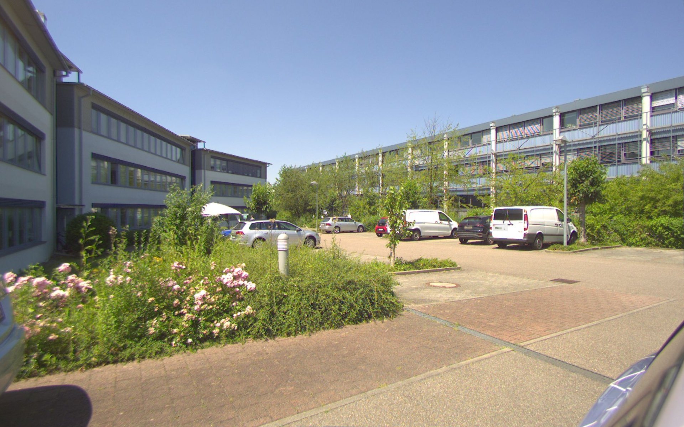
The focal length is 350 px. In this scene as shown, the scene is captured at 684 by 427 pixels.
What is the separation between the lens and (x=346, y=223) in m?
32.0

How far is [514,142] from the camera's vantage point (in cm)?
3331

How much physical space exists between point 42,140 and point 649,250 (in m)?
27.5

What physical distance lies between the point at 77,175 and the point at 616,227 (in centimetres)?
2990

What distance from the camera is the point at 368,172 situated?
142 ft

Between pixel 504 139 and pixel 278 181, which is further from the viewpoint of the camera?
pixel 278 181

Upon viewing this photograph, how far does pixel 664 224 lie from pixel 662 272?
8300mm

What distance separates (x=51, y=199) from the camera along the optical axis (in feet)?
61.1

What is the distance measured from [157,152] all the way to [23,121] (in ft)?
65.4

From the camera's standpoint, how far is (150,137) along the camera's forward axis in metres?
31.9

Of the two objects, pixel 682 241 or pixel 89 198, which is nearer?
pixel 682 241

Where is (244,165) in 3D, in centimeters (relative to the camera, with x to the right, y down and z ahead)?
(-1398, -635, 5316)

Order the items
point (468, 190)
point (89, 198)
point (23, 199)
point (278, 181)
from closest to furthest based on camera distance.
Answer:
1. point (23, 199)
2. point (89, 198)
3. point (468, 190)
4. point (278, 181)

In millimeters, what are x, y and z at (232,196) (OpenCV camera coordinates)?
(-14918, -1810, 50350)

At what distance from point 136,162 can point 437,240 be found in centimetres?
2442

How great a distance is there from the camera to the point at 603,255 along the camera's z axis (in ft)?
41.4

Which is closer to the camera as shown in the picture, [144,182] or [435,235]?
[435,235]

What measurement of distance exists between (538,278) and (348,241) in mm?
12940

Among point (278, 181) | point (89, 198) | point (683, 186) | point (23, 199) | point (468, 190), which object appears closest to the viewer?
point (23, 199)

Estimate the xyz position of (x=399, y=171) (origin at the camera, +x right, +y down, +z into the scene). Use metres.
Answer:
(7.35, -4.33, 42.10)

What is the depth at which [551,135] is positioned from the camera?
1199 inches

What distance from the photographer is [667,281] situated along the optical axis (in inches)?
320

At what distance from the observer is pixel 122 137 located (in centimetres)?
2779
